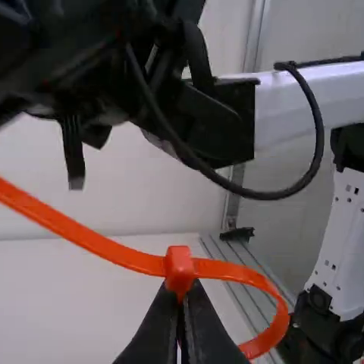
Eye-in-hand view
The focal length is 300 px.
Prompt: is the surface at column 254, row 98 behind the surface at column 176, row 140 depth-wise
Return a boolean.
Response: True

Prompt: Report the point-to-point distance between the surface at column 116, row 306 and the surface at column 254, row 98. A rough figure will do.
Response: ~564 millimeters.

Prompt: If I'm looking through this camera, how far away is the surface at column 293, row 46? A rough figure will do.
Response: ~811 millimeters.

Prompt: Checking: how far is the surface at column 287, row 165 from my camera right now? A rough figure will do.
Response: ~960 millimeters.

